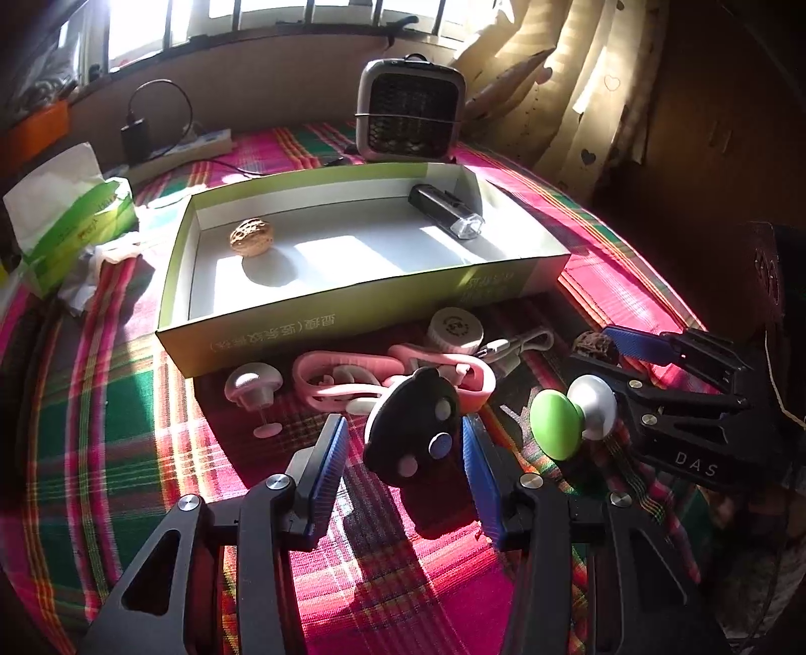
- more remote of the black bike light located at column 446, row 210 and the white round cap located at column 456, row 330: the black bike light
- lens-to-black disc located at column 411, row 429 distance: 11 centimeters
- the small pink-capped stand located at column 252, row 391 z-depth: 11 centimeters
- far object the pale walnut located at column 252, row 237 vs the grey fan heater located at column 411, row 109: the grey fan heater
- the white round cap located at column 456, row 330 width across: 3 centimeters
